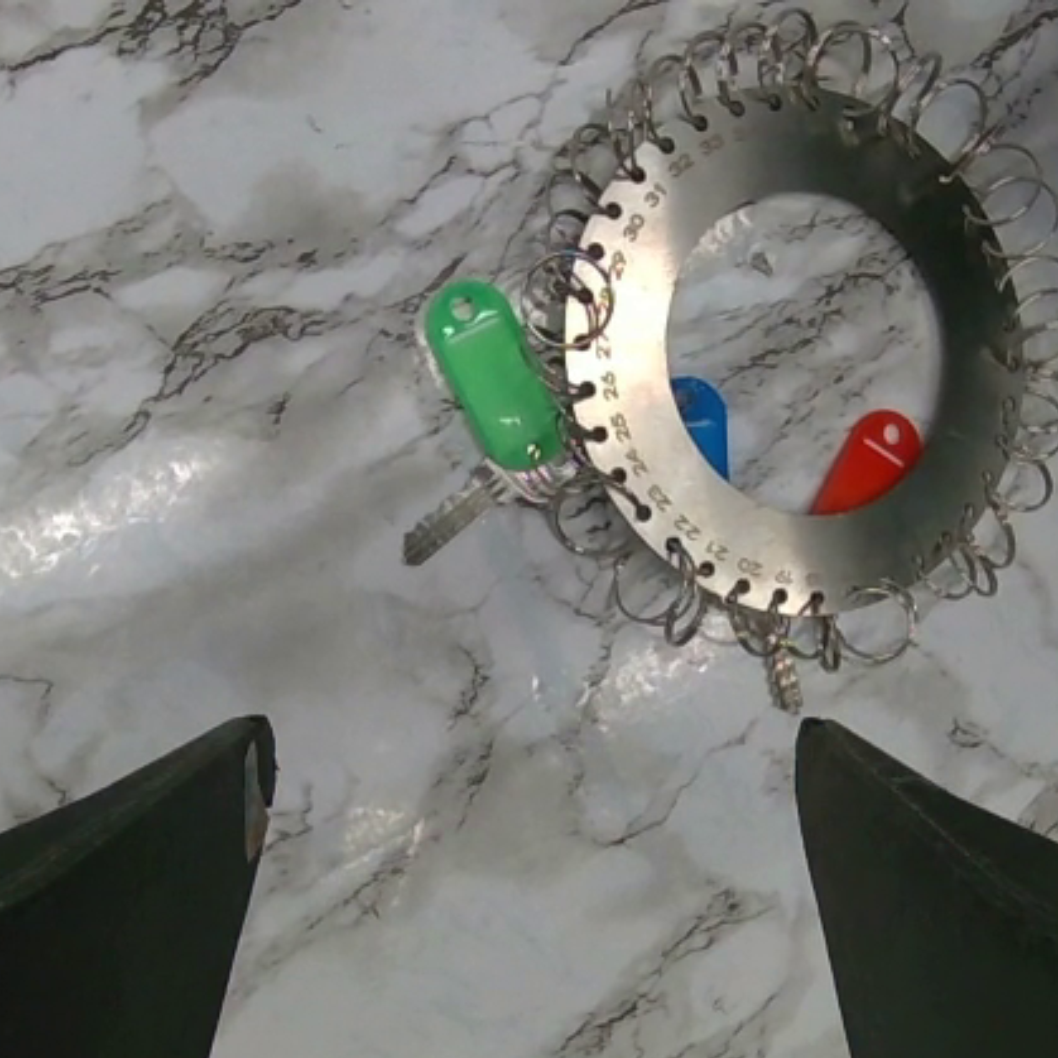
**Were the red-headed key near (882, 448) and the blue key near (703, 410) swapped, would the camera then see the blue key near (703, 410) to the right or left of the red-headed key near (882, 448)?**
right

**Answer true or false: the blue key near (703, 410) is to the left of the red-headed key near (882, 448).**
true

